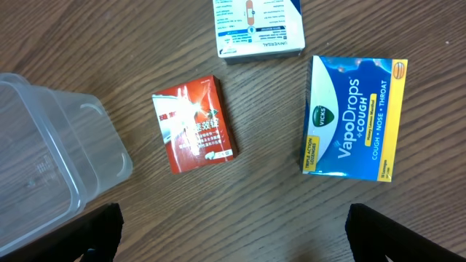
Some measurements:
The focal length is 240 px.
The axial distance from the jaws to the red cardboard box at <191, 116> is 15.0 cm.
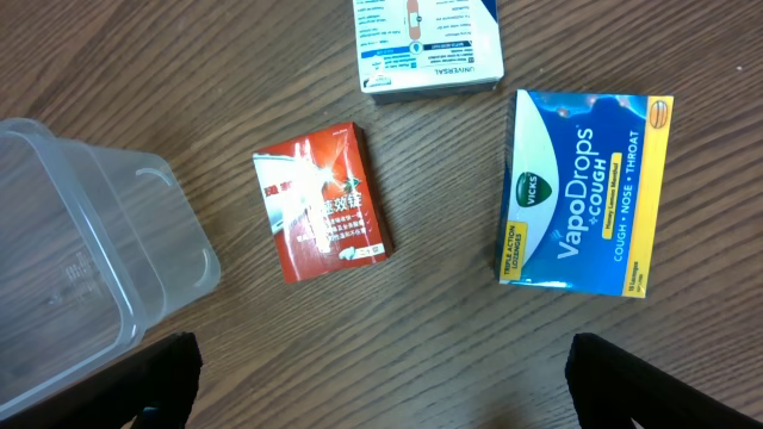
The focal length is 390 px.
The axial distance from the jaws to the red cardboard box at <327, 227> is 14.1 cm.
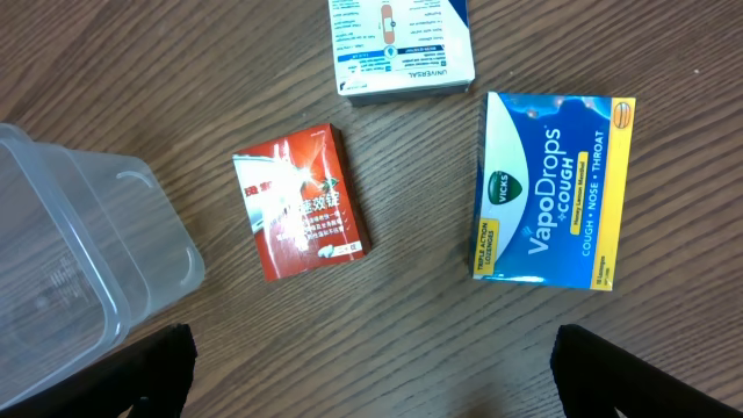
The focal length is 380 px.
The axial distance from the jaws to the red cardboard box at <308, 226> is 14.0 cm.
